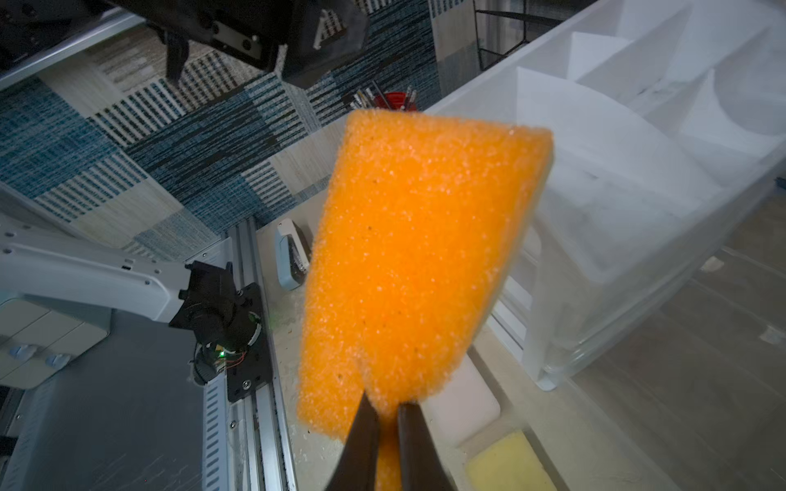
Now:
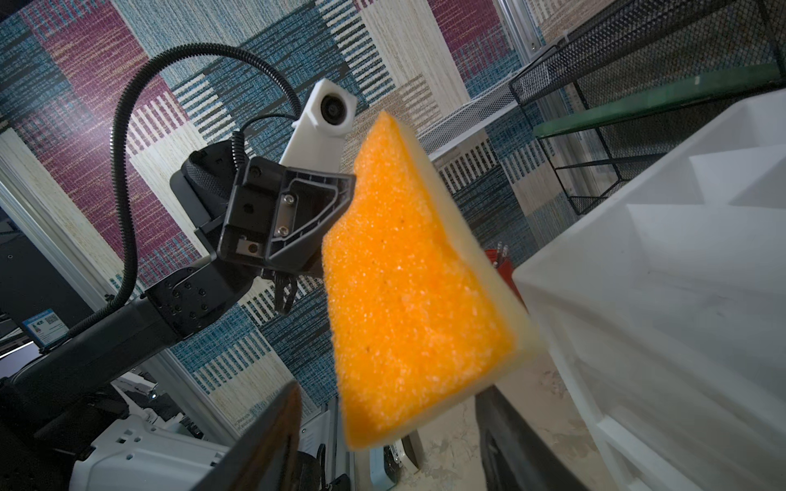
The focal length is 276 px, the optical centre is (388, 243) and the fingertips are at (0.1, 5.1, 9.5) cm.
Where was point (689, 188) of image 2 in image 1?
[563, 61]
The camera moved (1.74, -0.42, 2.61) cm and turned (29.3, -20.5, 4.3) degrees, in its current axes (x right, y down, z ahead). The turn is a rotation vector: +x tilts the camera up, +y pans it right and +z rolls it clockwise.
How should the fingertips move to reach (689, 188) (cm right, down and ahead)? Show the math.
In image 1: (563, 61)
Lens distortion: small, but non-square pixels can throw off triangulation
Depth by eye ≈ 20.7 cm
Right of the camera ≈ 22.6 cm
Down from the camera ≈ -3.9 cm
Offset = (right, down, depth) − fingertips = (22.6, -3.9, 20.7) − (0.1, 5.1, 9.5) = (22.5, -9.0, 11.2) cm
Would the fingertips close on that exact spot? no
